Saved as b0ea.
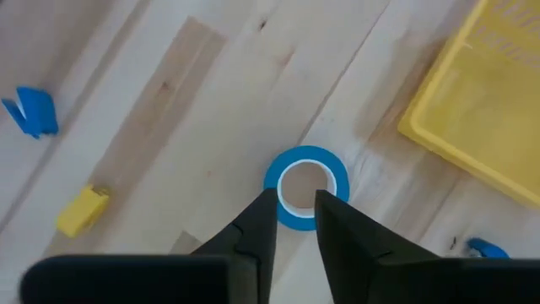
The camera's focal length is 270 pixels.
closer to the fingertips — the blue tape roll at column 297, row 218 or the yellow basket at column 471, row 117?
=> blue tape roll
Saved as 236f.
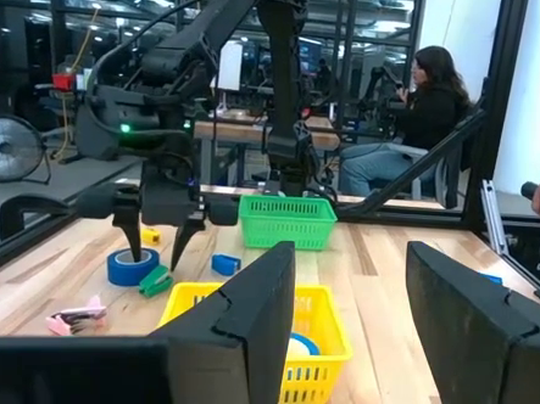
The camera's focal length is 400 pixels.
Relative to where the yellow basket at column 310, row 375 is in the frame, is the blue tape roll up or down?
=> up
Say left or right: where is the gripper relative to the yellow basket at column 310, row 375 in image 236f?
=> right
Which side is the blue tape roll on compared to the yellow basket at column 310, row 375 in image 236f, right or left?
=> left
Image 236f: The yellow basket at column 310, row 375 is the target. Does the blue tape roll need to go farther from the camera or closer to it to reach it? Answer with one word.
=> closer
